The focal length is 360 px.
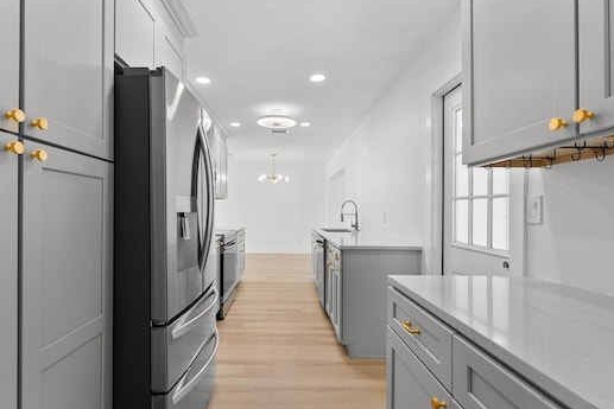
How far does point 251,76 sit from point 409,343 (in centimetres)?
306

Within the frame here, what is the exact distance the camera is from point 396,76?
3684 mm

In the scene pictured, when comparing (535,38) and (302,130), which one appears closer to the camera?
(535,38)

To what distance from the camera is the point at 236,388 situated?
242cm

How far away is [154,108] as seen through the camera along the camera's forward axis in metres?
1.46

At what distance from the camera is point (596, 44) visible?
962mm

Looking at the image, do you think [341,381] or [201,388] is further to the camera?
[341,381]

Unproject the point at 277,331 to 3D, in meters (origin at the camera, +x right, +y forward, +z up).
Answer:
(-0.31, 3.60, -1.28)

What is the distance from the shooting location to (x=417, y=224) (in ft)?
10.3

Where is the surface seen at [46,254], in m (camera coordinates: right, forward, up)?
(-0.79, 1.05, -0.15)

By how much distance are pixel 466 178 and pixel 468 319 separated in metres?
1.81

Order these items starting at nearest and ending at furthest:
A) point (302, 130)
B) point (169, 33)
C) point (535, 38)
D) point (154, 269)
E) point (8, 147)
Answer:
point (8, 147)
point (535, 38)
point (154, 269)
point (169, 33)
point (302, 130)

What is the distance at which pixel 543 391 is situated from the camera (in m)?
0.71

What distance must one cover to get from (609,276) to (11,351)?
1837mm

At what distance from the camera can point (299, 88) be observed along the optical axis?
3989 millimetres

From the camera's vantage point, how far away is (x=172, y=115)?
153 cm

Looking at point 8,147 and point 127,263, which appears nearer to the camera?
point 8,147

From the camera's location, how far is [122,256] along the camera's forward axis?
1.44 metres

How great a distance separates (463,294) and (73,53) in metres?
1.58

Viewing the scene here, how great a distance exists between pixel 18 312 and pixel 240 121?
481cm

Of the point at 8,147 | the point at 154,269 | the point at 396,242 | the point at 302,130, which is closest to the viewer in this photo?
the point at 8,147

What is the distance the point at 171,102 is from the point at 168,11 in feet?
3.78

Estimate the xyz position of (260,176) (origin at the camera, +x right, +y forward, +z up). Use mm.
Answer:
(-1337, 10221, 804)
